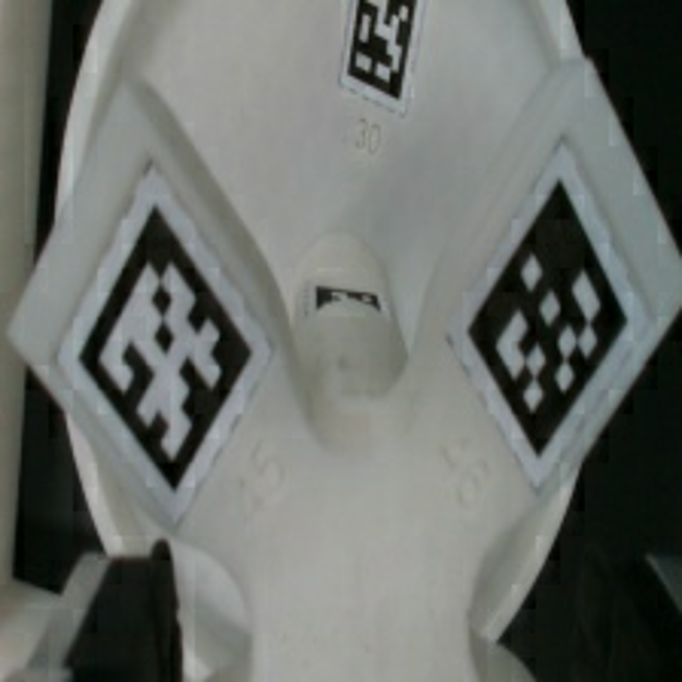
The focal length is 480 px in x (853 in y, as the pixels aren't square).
Operator: Depth estimate for the surface at 242,580, please. I need it in centimetres.
Robot: 8.7
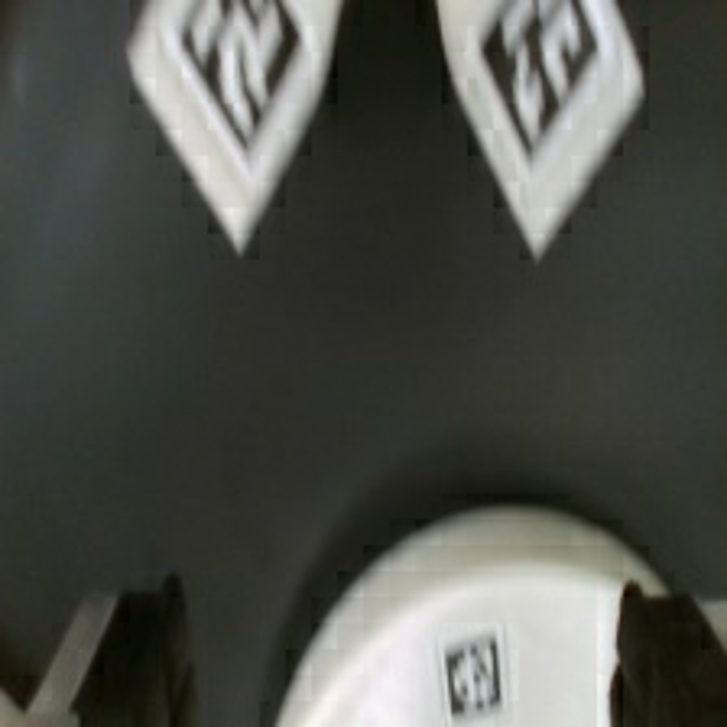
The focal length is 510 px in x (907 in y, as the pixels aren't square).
Operator: Depth estimate for the surface at 34,407, please. I need it in centimetres.
Robot: 17.5
